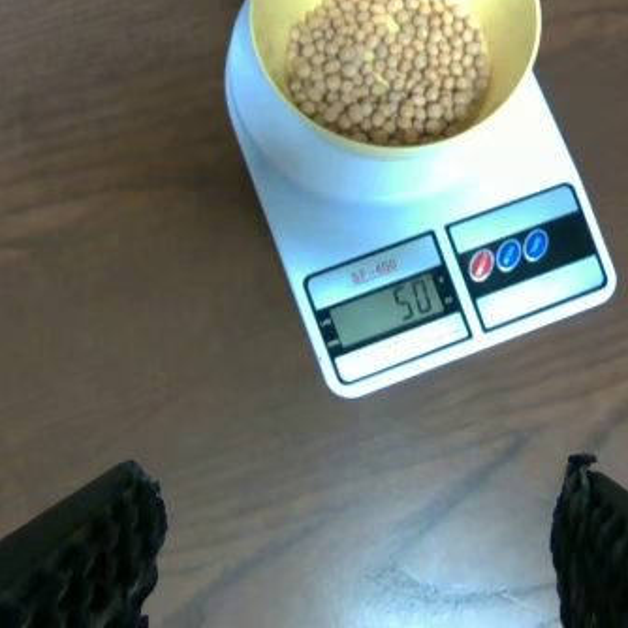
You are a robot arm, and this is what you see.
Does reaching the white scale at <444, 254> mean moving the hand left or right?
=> right
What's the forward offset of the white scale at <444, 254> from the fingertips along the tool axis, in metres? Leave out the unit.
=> 0.202
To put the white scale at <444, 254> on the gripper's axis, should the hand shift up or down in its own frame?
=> down
